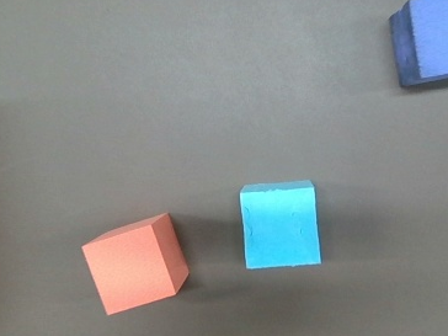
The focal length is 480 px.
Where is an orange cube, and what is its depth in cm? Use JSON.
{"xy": [136, 264], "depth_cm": 37.4}
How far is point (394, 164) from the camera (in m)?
0.419
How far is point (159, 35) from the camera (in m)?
0.413
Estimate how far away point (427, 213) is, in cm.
42.3
